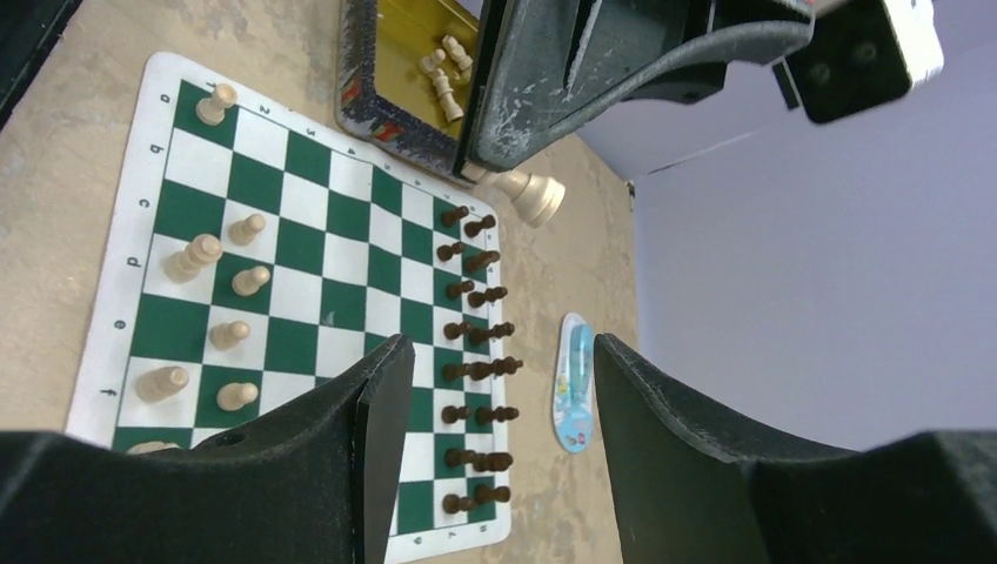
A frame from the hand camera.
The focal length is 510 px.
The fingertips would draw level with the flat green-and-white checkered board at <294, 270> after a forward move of 16 cm.
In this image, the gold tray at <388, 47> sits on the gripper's left.
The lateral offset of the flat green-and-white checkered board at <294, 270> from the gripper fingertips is 15 cm to the left.
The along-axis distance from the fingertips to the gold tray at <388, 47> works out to 41 cm.
